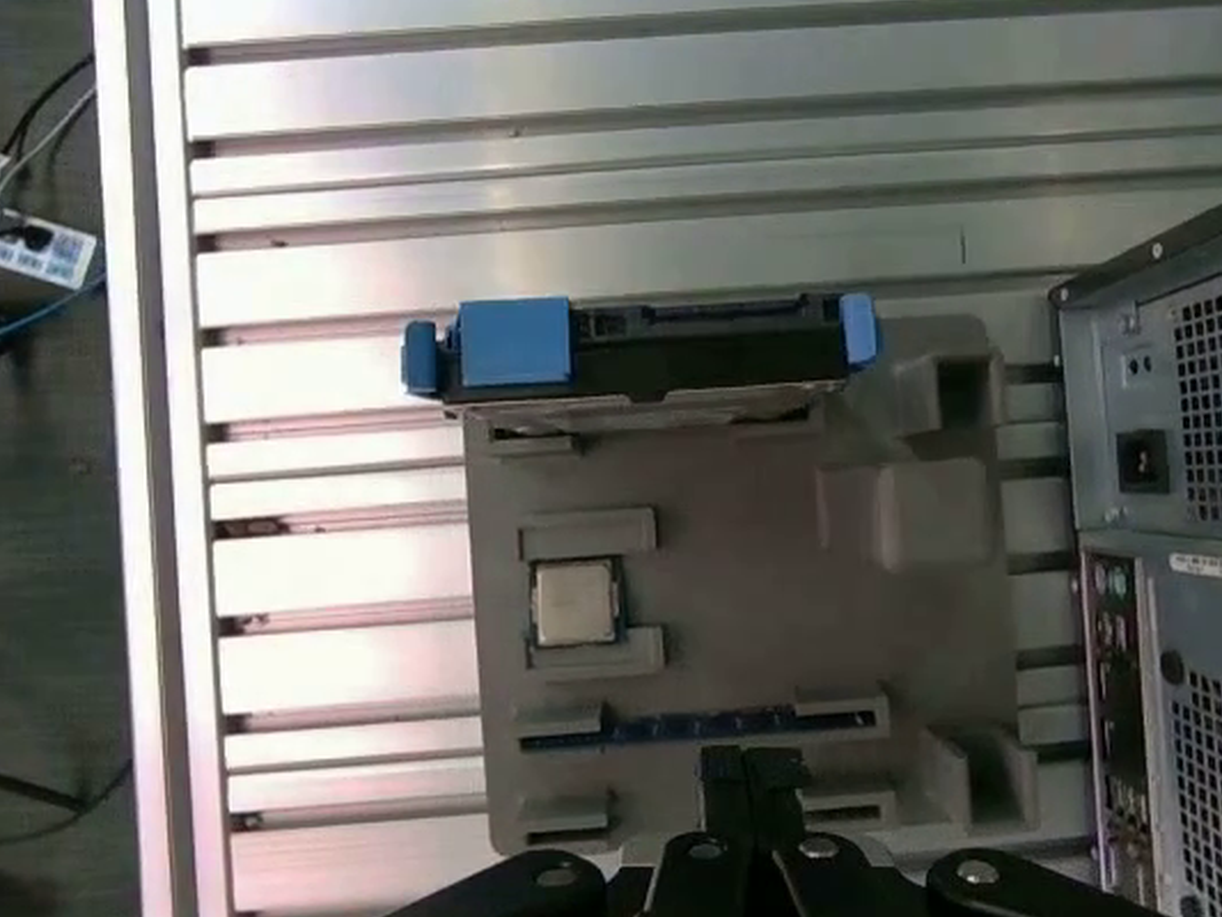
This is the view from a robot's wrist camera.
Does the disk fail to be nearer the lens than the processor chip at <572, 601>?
No
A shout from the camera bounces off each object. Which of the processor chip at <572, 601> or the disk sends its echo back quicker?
The disk
